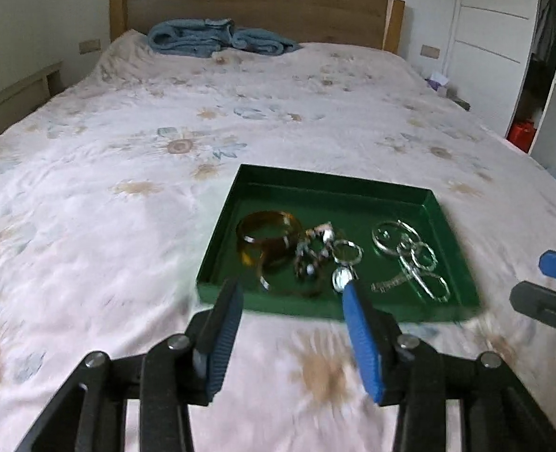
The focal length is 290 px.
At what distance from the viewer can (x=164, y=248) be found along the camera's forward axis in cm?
32.6

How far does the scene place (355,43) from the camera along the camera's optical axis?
1.50 meters

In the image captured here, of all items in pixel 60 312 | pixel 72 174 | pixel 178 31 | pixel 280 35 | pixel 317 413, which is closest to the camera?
pixel 317 413

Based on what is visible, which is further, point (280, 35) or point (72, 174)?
point (280, 35)

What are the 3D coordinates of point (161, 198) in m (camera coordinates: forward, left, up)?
(0.396, 0.170, 0.038)

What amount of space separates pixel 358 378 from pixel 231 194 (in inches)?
10.33

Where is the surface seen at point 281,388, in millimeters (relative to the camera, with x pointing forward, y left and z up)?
(218, -1, -138)

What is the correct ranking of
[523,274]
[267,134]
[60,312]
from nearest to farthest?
[60,312]
[523,274]
[267,134]

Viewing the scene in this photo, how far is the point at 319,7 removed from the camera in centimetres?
135.5

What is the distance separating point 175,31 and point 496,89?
1874mm

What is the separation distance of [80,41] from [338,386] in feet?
7.19

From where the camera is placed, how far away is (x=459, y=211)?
41.1 cm

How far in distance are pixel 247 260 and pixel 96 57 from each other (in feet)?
6.41

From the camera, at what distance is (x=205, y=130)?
0.58 m

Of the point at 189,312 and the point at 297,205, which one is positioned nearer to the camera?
the point at 189,312

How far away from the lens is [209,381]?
71 mm

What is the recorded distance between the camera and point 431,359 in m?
0.07

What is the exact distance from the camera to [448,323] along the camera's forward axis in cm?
26.5

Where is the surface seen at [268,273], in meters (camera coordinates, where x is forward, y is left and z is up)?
(0.311, 0.011, -0.051)

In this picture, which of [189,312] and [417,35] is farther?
[417,35]

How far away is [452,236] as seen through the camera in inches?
13.12

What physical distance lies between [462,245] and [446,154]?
32.9 centimetres

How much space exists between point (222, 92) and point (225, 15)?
3.127 feet
